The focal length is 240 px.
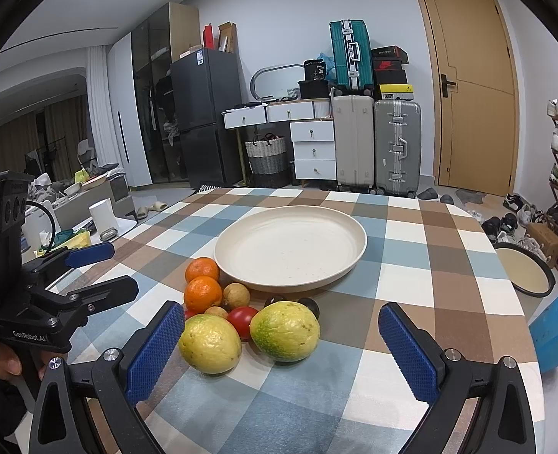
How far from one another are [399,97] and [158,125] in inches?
115.76

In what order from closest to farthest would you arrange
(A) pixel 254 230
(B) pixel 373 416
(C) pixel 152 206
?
1. (B) pixel 373 416
2. (A) pixel 254 230
3. (C) pixel 152 206

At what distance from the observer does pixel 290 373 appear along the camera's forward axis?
159mm

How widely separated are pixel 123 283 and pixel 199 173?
270.5 cm

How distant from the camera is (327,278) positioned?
221 mm

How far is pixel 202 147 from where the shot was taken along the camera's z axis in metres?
2.408

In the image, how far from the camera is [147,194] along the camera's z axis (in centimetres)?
310.3

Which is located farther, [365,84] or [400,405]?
[365,84]

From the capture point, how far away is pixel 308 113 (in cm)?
178.4

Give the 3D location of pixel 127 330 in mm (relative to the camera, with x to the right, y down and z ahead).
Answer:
(-172, 114, 206)

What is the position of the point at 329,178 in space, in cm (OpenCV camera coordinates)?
(43.6, -41.9, 197.9)

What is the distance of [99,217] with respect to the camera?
2.195 feet

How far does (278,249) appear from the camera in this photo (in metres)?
0.324

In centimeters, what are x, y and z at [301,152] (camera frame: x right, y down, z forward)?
(19.1, -64.8, 196.8)

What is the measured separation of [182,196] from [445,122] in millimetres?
3055

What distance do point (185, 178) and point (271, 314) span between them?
10.446 ft

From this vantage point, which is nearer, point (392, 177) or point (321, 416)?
point (321, 416)

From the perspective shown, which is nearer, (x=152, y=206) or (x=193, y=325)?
(x=193, y=325)

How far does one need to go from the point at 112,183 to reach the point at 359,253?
2.010m

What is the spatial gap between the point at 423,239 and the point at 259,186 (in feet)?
6.758

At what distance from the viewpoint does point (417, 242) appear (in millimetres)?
304

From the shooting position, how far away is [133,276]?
302mm

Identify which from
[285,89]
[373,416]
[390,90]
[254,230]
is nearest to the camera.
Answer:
[373,416]
